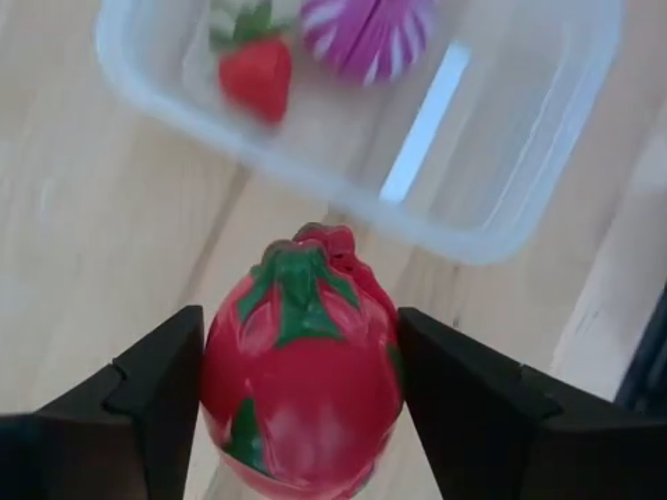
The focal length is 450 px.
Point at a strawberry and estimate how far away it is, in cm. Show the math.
Pixel: (256, 60)
Edges: (219, 74), (291, 57)
Size in the image = √((291 - 219)² + (74 - 57)²) = 74 px
Actual size ≈ 3.1 cm
Distance from the camera = focal length × actual size / size in the image = 450 × 3.1 / 74 = 18.9 cm
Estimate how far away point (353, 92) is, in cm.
21.2
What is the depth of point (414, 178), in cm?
21.8
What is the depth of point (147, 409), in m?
0.064
